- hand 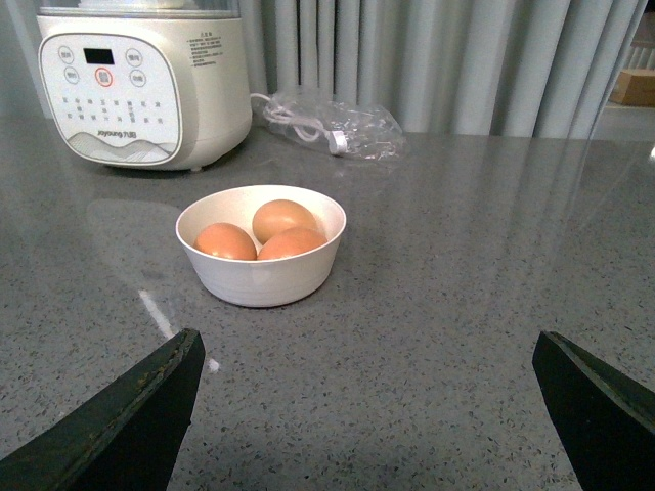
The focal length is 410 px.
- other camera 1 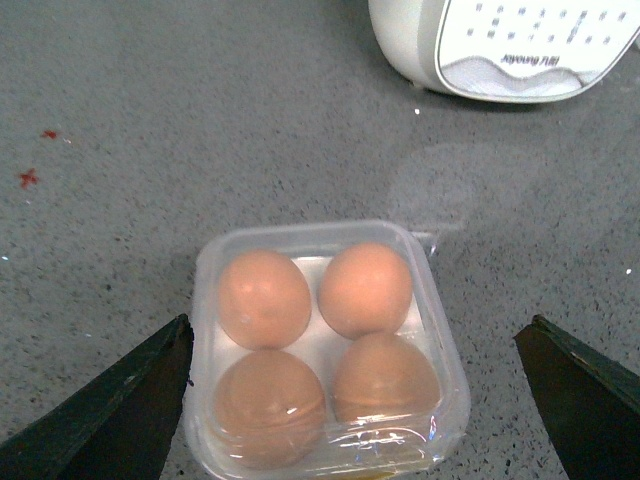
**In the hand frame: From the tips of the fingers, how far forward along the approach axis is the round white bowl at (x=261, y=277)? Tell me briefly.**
I'd say 13.3 cm.

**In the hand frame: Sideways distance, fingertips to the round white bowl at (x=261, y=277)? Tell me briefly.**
5.0 cm to the left, more or less.

